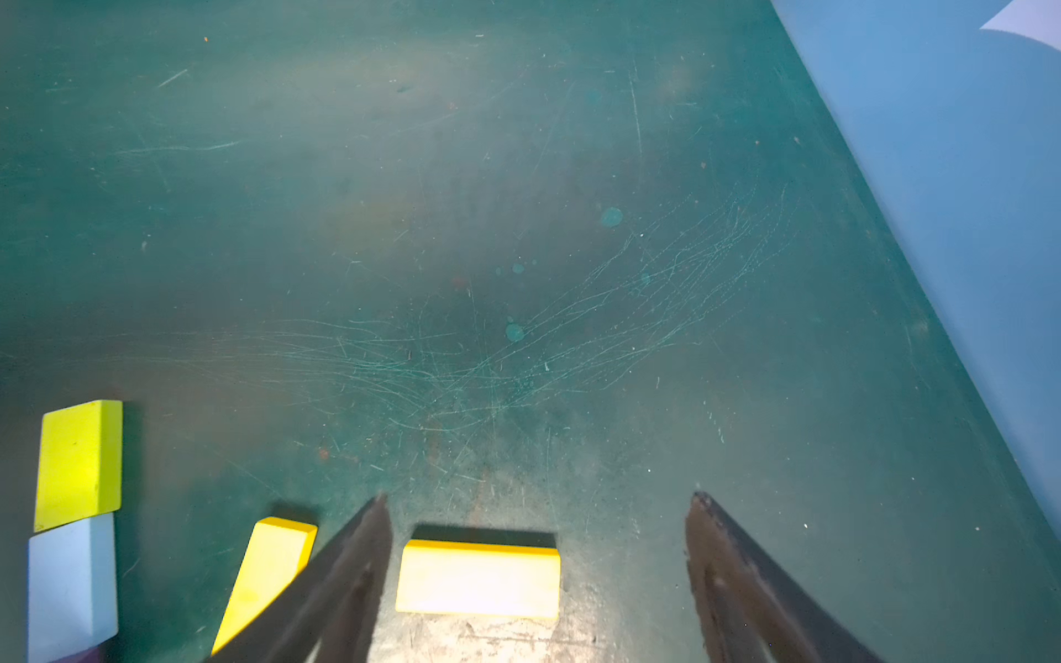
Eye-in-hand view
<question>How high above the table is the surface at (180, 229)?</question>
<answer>Approx. 0.0 centimetres.</answer>
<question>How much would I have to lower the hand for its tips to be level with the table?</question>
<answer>Approx. 15.9 centimetres.</answer>
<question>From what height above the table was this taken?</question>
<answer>Approx. 26.4 centimetres.</answer>
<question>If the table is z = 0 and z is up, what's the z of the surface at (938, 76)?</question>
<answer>Approx. 4.5 centimetres.</answer>
